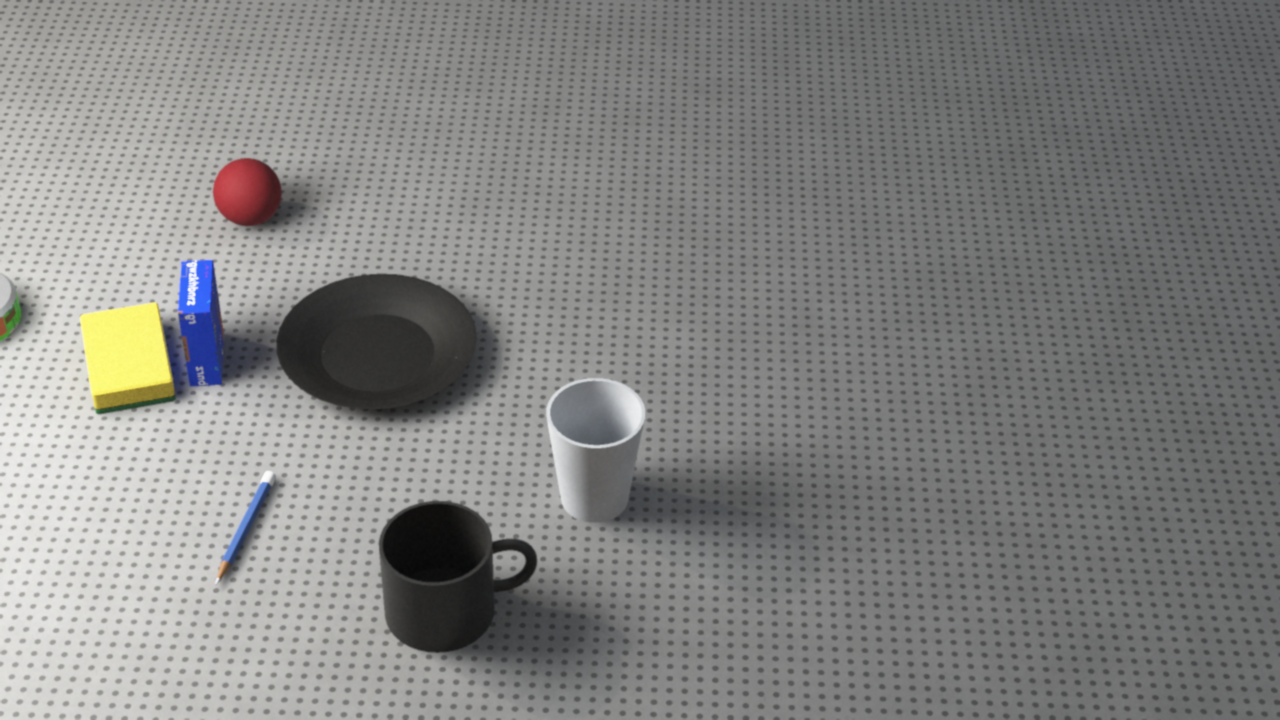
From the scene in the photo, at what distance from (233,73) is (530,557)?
81.0 cm

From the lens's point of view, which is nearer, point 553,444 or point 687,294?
point 553,444

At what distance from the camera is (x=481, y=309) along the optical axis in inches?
81.02

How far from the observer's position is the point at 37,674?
173.0 centimetres

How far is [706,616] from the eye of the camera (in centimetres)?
179.0

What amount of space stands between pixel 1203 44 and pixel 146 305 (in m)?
1.192

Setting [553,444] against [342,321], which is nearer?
[553,444]

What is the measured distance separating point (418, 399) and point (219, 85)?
55.2cm

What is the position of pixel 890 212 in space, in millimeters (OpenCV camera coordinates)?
(252, -148, 2178)

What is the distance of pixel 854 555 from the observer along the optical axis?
72.55 inches

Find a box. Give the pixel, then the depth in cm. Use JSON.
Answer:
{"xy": [201, 323], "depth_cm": 192.0}

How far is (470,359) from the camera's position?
6.488 feet

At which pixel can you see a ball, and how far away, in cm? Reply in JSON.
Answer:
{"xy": [247, 192], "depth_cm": 209.2}

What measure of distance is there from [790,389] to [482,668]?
42.3 centimetres

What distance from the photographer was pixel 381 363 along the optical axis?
199.5cm

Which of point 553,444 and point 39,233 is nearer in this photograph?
point 553,444

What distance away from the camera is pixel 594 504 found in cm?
184.3

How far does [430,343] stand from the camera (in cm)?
201.6

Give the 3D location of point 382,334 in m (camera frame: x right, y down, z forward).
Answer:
(-0.240, -0.024, 2.023)
